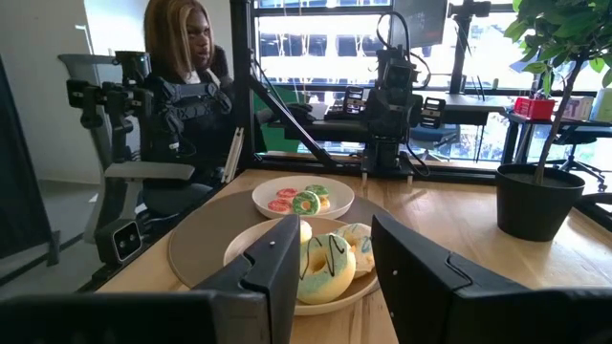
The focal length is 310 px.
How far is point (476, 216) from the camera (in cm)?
57.2
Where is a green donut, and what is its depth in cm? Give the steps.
Pixel: (307, 202)
Edges: (293, 203), (319, 203)
Size in pixels = 319 - 293 = 26 px
Real size ≈ 4.8 cm
Distance = focal length × real size / size in pixels = 310 × 4.8 / 26 = 57.2 cm
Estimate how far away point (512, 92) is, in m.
2.896
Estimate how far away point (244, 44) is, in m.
0.719
